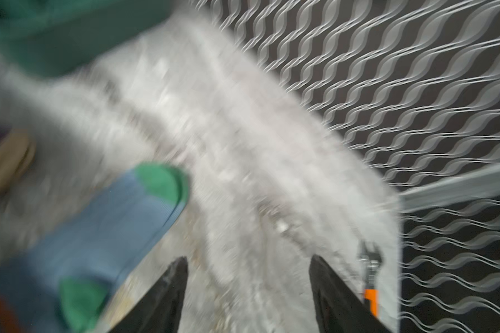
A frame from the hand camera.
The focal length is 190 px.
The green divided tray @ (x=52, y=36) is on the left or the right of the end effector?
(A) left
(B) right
A
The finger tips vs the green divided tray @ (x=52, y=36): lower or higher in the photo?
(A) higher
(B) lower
B
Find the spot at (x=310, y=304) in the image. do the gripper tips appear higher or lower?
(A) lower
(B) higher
B
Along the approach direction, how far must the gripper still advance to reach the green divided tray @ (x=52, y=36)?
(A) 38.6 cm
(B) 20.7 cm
B
